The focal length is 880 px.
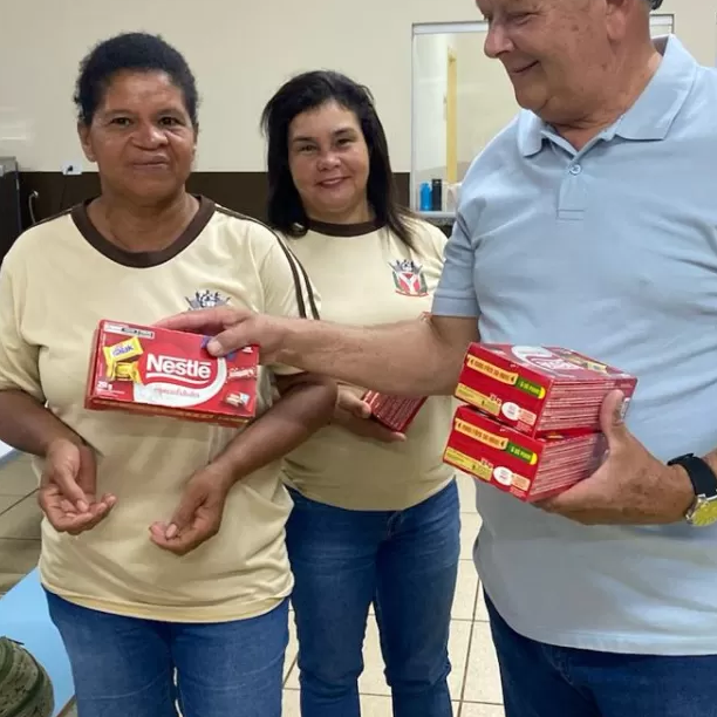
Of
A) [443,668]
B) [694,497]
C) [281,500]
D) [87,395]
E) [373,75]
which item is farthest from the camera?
[373,75]

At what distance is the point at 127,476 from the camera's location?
1.38 m

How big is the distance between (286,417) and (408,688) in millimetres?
725

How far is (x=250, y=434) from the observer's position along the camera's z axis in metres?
1.37

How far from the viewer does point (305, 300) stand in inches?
57.5

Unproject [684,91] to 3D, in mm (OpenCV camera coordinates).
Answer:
(385, -314, 1007)

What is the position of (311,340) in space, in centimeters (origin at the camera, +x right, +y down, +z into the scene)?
(-7, -3, 136)

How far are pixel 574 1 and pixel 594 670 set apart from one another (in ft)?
2.63

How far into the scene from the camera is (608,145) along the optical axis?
1034mm

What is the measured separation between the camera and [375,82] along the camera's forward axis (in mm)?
5533

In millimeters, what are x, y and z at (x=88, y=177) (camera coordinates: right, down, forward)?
(-1811, -1218, 5920)

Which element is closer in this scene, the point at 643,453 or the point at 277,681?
the point at 643,453

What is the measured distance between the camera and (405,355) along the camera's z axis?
4.39 feet

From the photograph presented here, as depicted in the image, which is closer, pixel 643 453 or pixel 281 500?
pixel 643 453

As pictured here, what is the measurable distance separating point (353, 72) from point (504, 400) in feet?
16.3

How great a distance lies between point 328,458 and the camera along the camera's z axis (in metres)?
1.66

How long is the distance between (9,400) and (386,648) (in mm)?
892

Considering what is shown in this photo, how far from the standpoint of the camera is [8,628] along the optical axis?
6.83 feet

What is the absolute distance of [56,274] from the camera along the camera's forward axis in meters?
1.38

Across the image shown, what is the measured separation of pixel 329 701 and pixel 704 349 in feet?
3.71

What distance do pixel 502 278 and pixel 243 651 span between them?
72 centimetres

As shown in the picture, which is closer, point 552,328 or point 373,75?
point 552,328

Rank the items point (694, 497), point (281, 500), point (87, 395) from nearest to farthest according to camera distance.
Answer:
point (694, 497), point (87, 395), point (281, 500)
